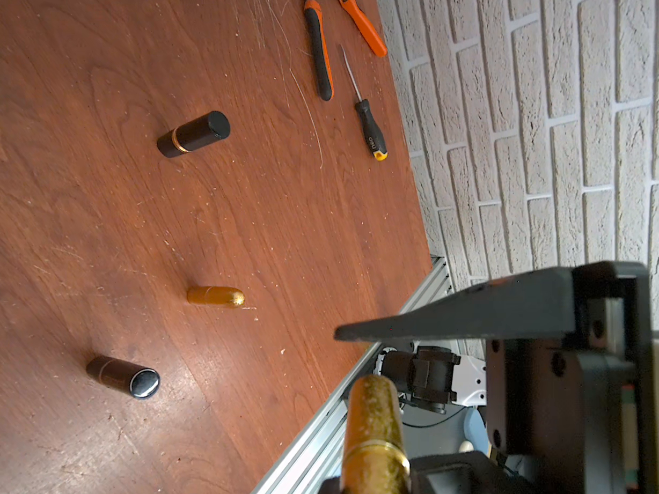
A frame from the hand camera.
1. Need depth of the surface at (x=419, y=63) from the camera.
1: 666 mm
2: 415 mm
1
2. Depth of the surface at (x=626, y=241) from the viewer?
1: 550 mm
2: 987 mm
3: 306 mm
1
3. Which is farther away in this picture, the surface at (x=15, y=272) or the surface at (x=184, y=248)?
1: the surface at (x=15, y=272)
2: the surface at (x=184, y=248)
2
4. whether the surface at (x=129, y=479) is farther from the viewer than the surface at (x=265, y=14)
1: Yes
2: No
2
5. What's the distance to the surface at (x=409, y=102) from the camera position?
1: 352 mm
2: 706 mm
2
